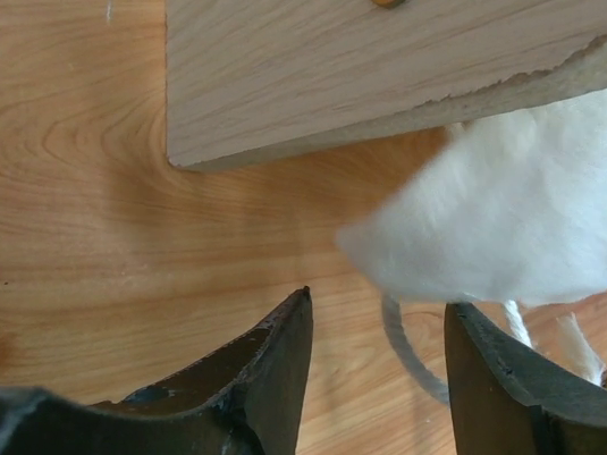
At what distance from the camera does point (x=414, y=73) appear?
(A) 0.075m
(B) 0.053m
(C) 0.037m
=> (A)
What depth would a depth sensor at the camera report for point (x=354, y=422)?
(A) 0.396m
(B) 0.198m
(C) 0.792m
(D) 0.099m
=> (B)
Estimate depth: point (x=423, y=119).
(A) 0.053m
(B) 0.024m
(C) 0.078m
(D) 0.036m
=> (C)
What's the camera's distance to point (x=418, y=103)?
(A) 0.074m
(B) 0.026m
(C) 0.044m
(D) 0.016m
=> (A)
Give the depth of point (x=168, y=208) relative to the camera.
(A) 0.157m
(B) 0.086m
=> (A)
Estimate depth: point (x=597, y=135).
(A) 0.082m
(B) 0.134m
=> (A)
Range to point (x=118, y=121)?
(A) 0.240m
(B) 0.616m
(C) 0.150m
(D) 0.384m
=> (C)
